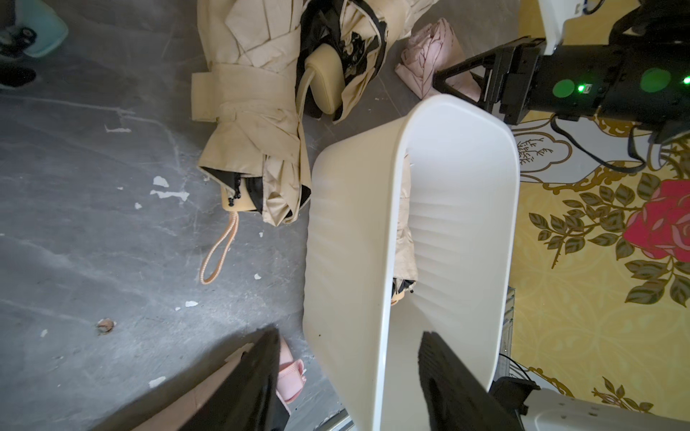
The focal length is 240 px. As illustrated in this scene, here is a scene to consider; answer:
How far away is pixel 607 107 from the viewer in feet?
0.711

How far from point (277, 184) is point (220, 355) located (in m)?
0.158

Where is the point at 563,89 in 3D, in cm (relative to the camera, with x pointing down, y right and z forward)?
(-10.7, 20.7, 22.9)

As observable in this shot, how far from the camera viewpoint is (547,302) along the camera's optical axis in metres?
0.546

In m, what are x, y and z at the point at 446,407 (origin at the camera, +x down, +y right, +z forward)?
(0.059, 0.032, 0.077)

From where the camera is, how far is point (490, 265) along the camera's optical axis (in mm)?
239

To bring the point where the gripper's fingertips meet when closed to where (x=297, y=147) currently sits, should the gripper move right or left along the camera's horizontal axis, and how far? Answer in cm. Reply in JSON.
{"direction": "left", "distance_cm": 3.8}

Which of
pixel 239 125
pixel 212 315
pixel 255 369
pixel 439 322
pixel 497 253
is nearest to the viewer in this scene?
pixel 255 369

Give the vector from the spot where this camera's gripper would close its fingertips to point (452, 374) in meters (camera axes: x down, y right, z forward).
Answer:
(-0.004, 0.031, -0.024)

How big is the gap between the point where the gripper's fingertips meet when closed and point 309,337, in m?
0.163

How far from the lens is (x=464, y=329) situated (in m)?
0.255

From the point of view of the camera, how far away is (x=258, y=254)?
227 mm

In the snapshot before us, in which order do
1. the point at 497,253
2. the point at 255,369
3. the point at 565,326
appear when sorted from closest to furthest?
1. the point at 255,369
2. the point at 497,253
3. the point at 565,326

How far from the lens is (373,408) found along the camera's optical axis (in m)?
0.143

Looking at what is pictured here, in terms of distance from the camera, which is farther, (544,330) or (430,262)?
(544,330)

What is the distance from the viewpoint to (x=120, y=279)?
6.76 inches

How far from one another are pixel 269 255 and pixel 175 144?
11.6cm

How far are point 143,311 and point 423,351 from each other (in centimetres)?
20.3

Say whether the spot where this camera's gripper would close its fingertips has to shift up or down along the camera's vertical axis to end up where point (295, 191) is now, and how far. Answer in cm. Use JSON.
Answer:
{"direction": "up", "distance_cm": 6.3}

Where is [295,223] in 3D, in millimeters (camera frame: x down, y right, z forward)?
(14, -52, 246)

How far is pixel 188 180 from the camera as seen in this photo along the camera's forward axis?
0.623 feet

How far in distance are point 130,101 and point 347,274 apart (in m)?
0.189

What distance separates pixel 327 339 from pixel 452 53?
1.086ft

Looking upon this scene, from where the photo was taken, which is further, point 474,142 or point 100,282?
point 474,142

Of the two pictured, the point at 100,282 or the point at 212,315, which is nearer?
the point at 100,282

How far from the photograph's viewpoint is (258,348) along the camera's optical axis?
86 millimetres

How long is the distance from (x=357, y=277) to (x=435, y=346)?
0.082 meters
